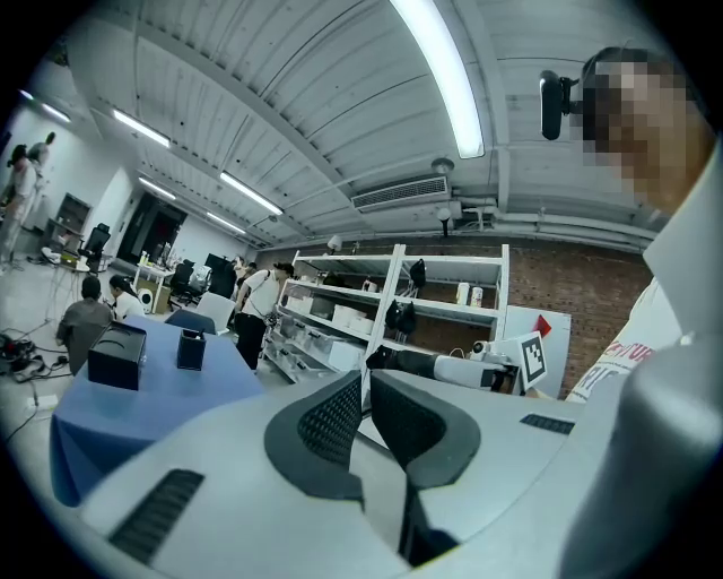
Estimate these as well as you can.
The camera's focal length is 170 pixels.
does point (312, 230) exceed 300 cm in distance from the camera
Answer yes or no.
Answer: Yes.
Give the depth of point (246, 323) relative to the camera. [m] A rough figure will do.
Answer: 1.77
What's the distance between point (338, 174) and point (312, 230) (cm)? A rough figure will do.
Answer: 225
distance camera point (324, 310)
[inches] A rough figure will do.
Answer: 85
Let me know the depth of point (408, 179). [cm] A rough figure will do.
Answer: 187
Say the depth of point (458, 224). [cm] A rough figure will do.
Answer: 199
